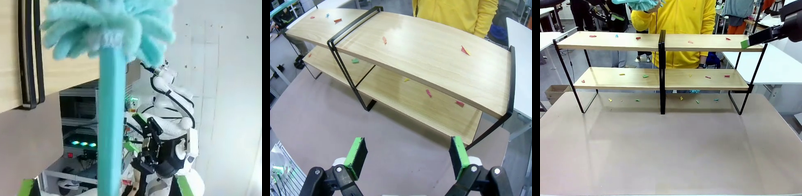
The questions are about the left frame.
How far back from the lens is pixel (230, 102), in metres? 3.73
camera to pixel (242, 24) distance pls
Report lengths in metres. 3.64
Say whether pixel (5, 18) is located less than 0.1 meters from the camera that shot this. no
